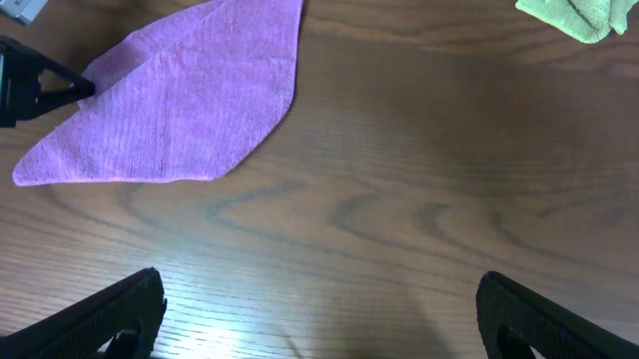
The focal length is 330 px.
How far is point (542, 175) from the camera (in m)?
0.36
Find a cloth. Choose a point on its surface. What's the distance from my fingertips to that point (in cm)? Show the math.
Where the fingertips would meet: at (315, 296), depth ≈ 9.5 cm
Cloth: at (194, 80), depth ≈ 37.0 cm
Ahead = object depth − fingertip depth = 37.0 − 9.5 = 27.5 cm
Right of the fingertips ≈ -14.0 cm
Down from the fingertips ≈ -14.7 cm
Straight-line distance = √(ahead² + right² + down²) = √(27.5² + (-14.0)² + (-14.7)²) = 34.2 cm
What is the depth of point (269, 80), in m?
0.37
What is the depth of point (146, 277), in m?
0.09
